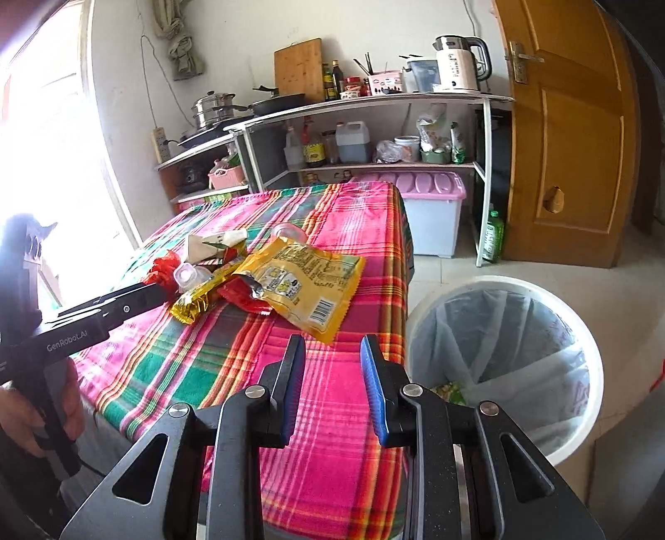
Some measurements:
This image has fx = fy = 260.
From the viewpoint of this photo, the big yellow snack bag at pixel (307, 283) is 24 cm away.
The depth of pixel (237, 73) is 116 cm.
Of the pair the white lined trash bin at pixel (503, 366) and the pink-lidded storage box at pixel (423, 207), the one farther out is the pink-lidded storage box.
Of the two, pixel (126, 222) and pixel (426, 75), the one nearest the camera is pixel (426, 75).
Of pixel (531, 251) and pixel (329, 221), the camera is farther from pixel (531, 251).
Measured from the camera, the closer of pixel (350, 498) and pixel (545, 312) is pixel (350, 498).
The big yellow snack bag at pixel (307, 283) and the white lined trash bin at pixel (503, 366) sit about 32 cm from each other.
